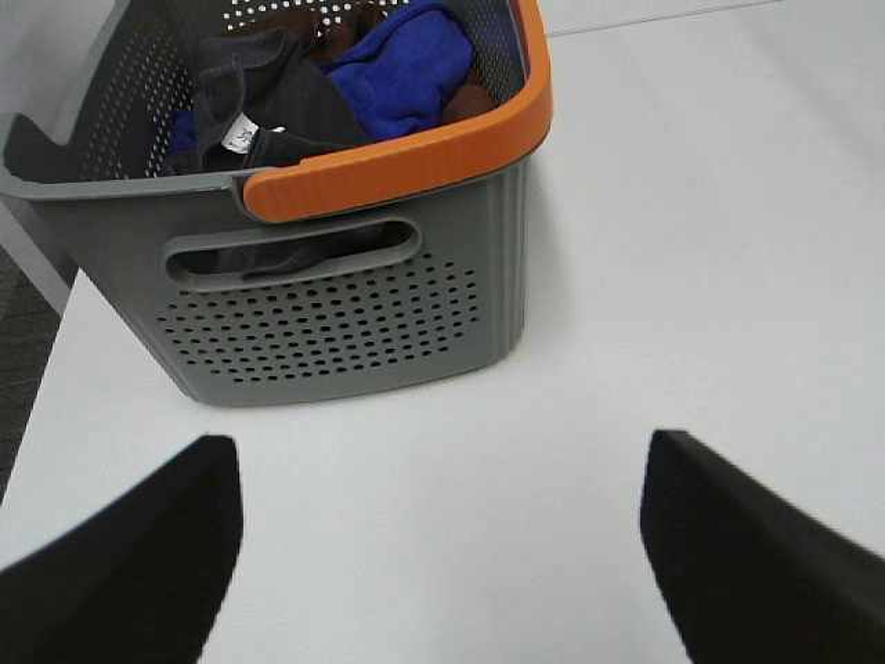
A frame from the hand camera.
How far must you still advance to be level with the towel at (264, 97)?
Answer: The towel at (264, 97) is 0.425 metres ahead.
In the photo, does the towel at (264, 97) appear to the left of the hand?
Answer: Yep.
